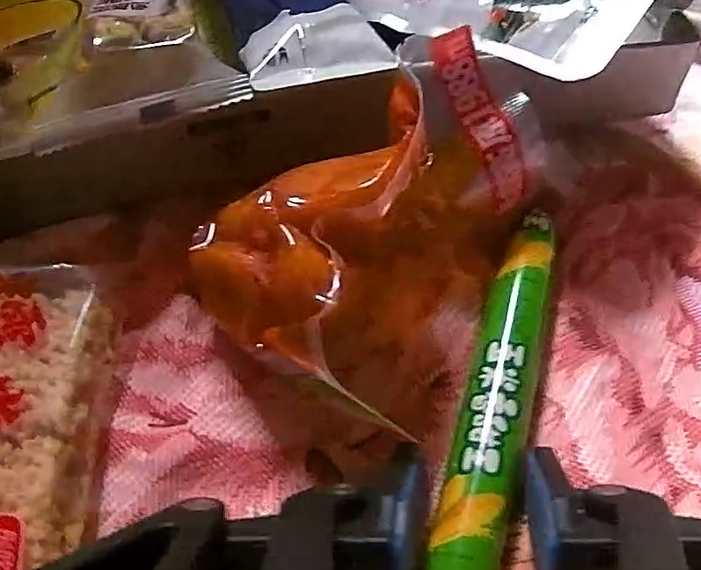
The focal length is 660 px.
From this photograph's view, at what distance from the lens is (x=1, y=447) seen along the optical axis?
14.2cm

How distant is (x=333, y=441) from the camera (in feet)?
0.546

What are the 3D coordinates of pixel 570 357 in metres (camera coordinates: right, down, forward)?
(0.065, 0.022, 0.186)

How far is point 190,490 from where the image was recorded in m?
0.156

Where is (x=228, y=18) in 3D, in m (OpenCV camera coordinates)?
(-0.046, -0.093, 0.214)

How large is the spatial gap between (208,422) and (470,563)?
0.075 m

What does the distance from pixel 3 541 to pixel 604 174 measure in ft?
0.749

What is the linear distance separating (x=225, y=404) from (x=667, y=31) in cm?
19.3

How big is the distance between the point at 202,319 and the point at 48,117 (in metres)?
0.074

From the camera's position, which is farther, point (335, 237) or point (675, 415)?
point (675, 415)

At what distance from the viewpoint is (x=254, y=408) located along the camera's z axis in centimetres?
17.0

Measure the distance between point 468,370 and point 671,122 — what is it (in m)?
0.170

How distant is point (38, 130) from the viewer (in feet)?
0.548

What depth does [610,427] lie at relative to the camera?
17.3cm

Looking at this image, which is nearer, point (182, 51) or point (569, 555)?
point (569, 555)

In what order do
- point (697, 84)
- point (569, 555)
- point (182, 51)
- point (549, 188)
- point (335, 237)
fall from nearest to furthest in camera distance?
point (569, 555) < point (335, 237) < point (182, 51) < point (549, 188) < point (697, 84)

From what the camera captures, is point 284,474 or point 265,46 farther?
point 265,46

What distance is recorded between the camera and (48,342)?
0.526 feet

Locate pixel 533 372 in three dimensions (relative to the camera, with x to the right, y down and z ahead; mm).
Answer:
(49, 24, 169)

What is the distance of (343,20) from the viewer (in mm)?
194

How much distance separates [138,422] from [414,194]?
94 mm

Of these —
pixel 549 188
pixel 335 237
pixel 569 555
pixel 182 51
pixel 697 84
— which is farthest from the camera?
pixel 697 84

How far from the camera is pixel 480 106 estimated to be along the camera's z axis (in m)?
0.185
